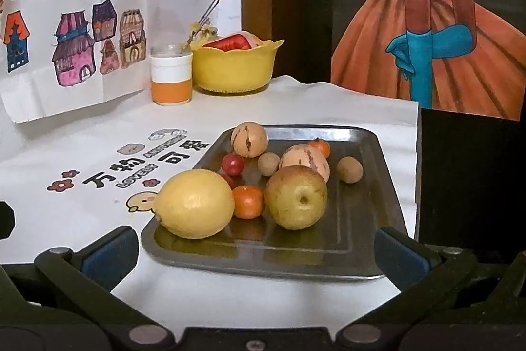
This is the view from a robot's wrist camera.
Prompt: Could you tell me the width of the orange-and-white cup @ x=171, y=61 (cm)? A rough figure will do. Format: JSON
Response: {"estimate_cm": 8}

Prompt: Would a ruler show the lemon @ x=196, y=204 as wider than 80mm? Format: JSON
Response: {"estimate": false}

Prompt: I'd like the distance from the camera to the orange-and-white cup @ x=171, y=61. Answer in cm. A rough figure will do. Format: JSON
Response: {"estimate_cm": 64}

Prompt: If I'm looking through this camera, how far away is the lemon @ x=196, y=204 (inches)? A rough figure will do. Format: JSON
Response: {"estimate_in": 10}

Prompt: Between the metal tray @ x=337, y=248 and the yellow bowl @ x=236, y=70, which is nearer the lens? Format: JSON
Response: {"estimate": "metal tray"}

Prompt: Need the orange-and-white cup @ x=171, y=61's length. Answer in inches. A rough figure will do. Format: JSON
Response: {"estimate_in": 4}

